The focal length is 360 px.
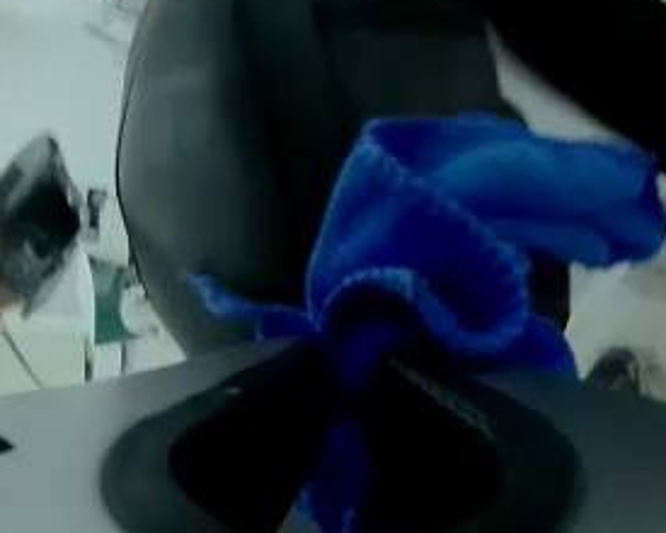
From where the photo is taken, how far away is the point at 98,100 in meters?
3.035

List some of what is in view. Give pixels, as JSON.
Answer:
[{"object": "bunched blue cloth", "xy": [461, 228]}, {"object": "backpack", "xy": [294, 47]}]

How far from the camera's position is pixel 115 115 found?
3198 millimetres

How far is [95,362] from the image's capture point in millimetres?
4110

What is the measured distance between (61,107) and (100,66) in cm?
56.7

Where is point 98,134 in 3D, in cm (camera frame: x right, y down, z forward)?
(-243.7, -121.2, 320.9)

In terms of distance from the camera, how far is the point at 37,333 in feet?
12.221

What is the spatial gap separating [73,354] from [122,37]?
14.848 ft

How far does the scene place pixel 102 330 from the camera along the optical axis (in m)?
3.178

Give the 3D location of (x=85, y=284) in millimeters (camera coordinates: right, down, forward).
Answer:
(-2432, 296, 3348)

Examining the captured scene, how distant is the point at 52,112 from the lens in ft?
9.423

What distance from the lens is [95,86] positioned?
2.950m

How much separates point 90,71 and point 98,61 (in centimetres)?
12.1

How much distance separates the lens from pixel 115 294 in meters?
3.281

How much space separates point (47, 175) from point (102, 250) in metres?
4.246
